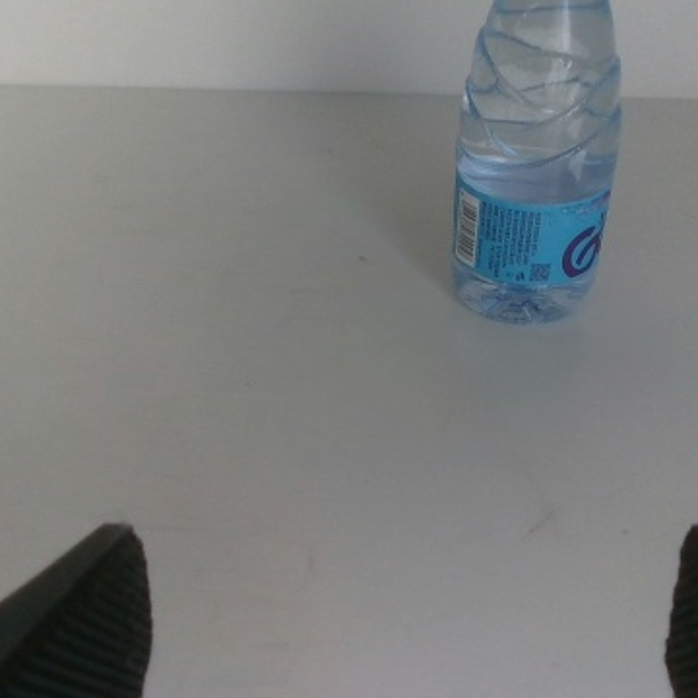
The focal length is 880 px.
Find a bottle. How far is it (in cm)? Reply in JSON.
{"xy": [543, 113], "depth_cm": 33.0}
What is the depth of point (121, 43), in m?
0.601
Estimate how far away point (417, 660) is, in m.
0.261
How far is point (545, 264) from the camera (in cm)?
36.4
